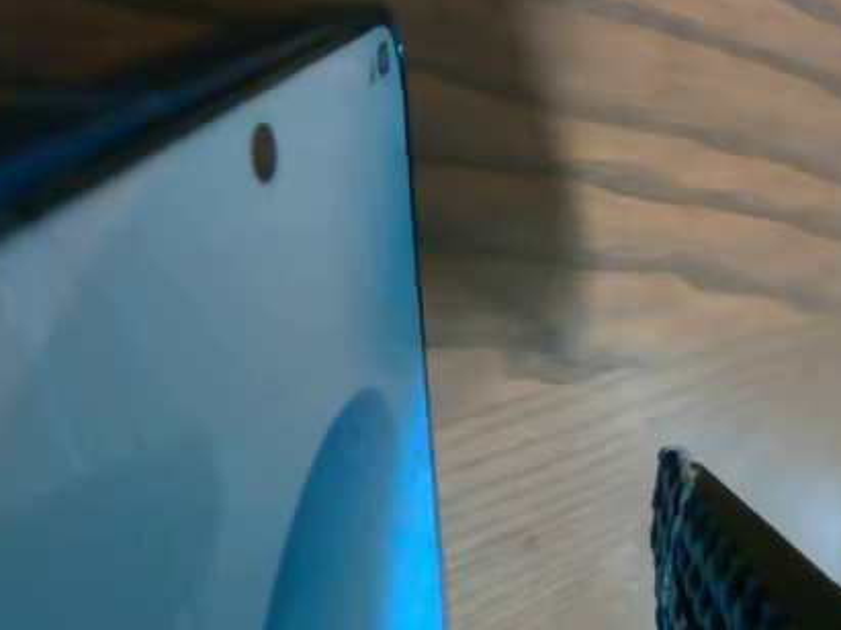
Lining the jaws up with the phone located at <142, 385> requires a translation of 3.5 cm left and 3.3 cm up.
